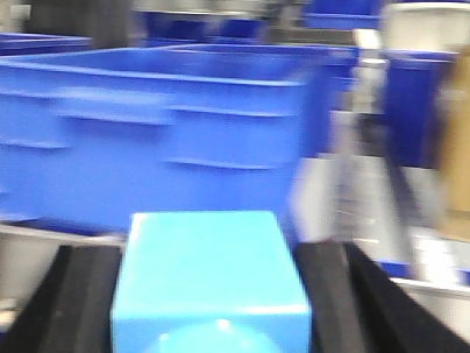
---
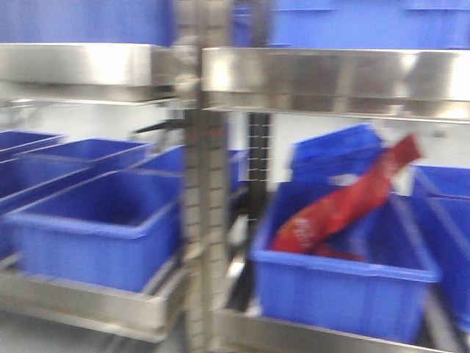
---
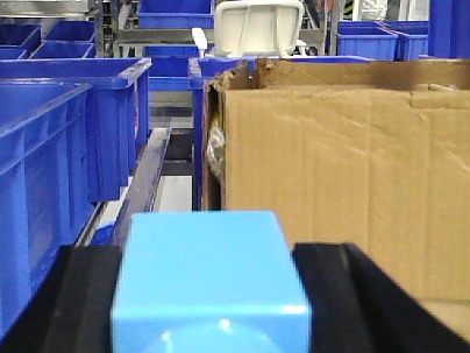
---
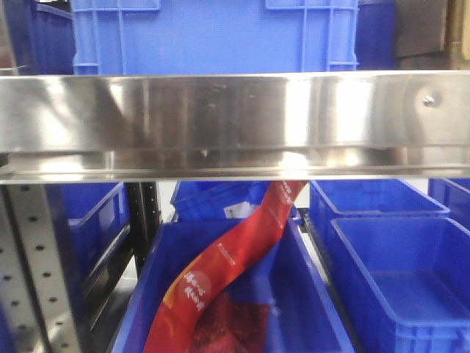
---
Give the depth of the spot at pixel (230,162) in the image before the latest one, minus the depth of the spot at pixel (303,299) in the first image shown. 0.338 m.
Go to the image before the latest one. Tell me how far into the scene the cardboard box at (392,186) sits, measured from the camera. Approx. 0.432 m.
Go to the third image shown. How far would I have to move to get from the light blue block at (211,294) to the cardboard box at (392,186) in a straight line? Approx. 0.359 m.
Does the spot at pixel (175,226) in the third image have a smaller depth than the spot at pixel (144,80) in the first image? Yes.
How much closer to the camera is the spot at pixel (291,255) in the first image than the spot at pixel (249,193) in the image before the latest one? 0.327 m.
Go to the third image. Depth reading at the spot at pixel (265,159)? Approx. 0.431 m.
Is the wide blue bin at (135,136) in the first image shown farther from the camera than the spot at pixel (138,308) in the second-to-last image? Yes.
